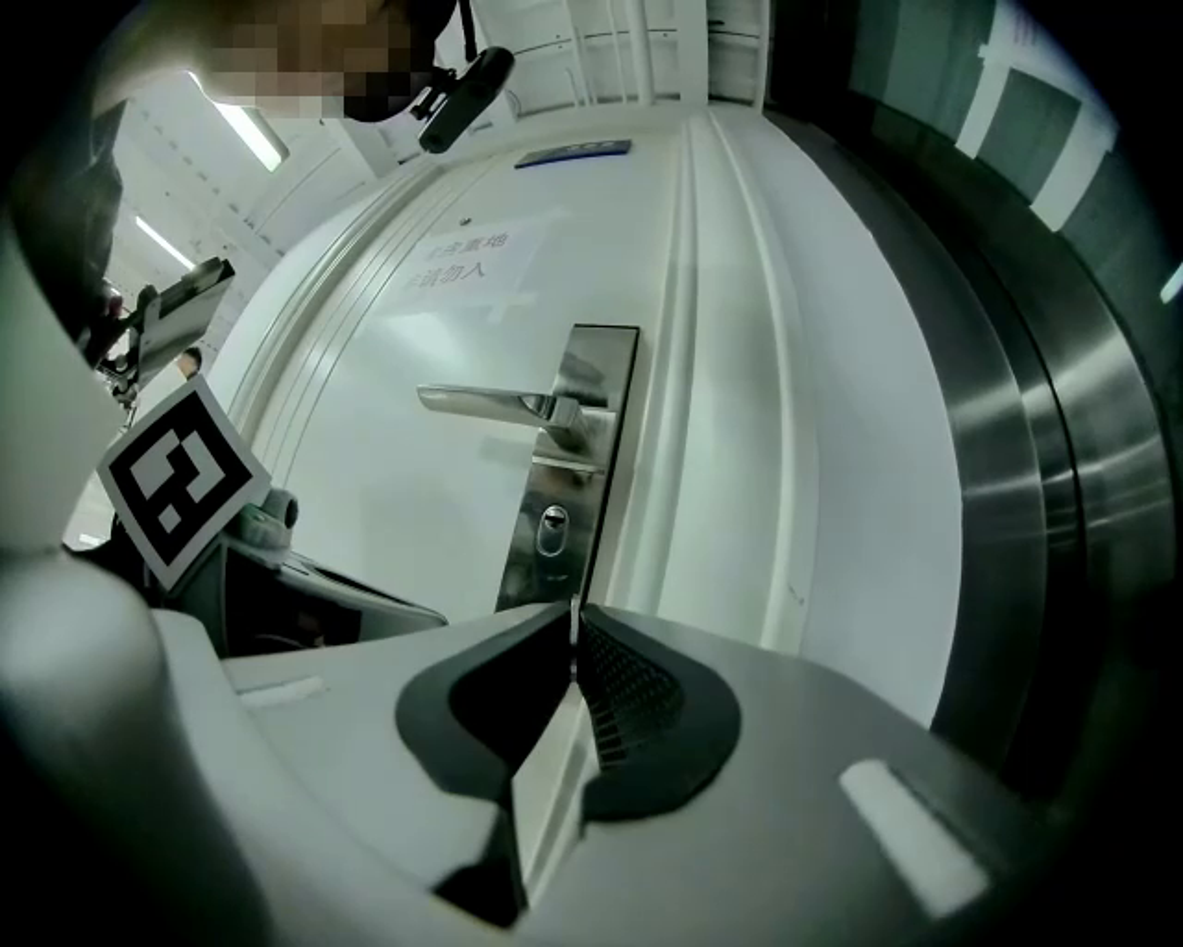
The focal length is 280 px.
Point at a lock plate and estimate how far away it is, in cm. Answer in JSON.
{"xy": [564, 472], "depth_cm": 22.0}
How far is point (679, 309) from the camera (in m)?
0.224
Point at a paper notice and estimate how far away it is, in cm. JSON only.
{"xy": [453, 259], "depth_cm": 38.3}
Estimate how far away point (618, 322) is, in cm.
27.1
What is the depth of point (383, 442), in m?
0.287
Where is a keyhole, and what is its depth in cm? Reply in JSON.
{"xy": [551, 533], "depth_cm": 20.9}
